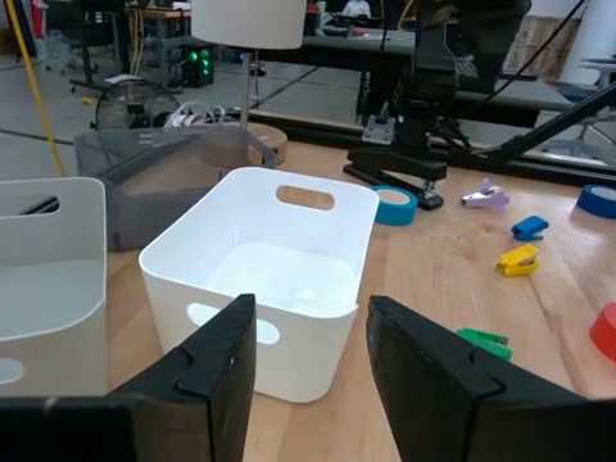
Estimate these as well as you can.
The estimated depth of the spot at pixel 172,213 from the camera is 39.5 centimeters.
In camera coordinates, the spot at pixel 80,30 has a depth of 332.9 centimeters.
When the spot at pixel 294,245 and the spot at pixel 407,198 are compared by camera distance, the farther is the spot at pixel 407,198.
The spot at pixel 89,368 has a depth from the camera of 21.1 centimeters.
The actual distance between the spot at pixel 407,198 and the spot at pixel 232,73 is close to 428.3 centimeters.
Of the two, the spot at pixel 146,66 and the spot at pixel 232,73, the farther is the spot at pixel 232,73.
